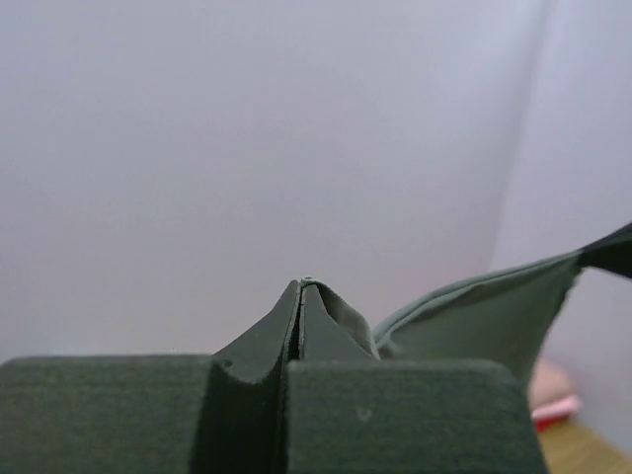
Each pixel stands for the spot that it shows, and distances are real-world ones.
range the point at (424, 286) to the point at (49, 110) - 77.9 cm
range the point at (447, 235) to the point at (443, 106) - 29.0 cm
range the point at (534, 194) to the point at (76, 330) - 95.4 cm
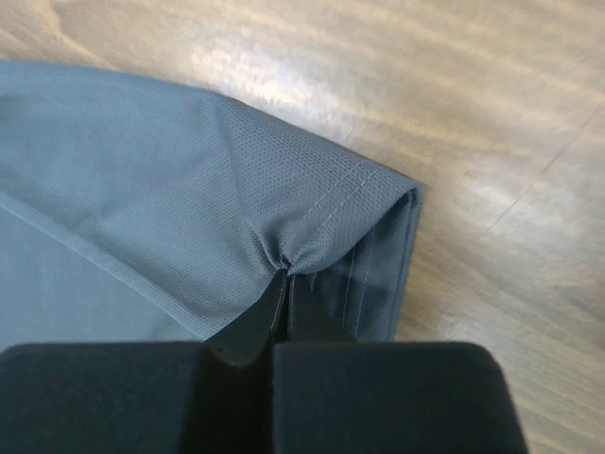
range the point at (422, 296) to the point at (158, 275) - 11.7 cm
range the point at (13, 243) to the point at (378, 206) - 20.2 cm
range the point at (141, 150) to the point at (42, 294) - 11.1 cm
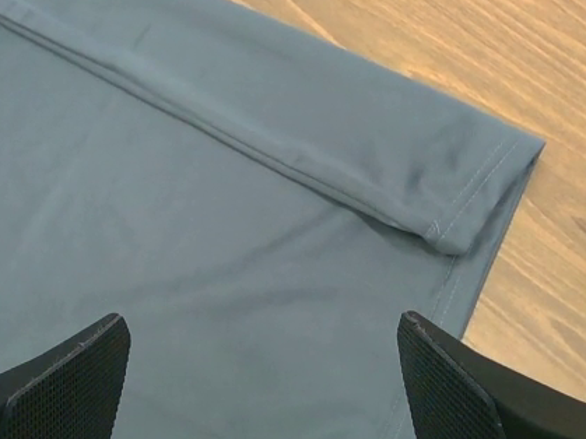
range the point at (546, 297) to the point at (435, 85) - 14.6 cm
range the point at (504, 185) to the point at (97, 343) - 27.5 cm
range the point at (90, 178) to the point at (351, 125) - 16.7 cm
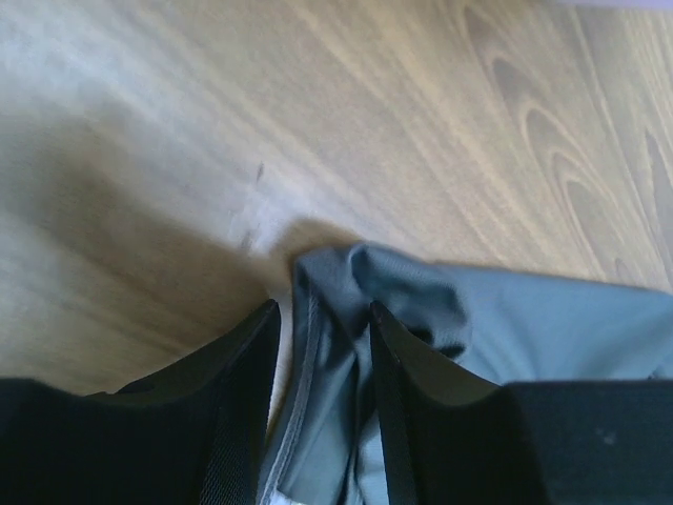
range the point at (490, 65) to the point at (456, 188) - 5.6 cm
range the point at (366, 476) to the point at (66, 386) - 13.0 cm
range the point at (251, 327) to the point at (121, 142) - 6.4 cm
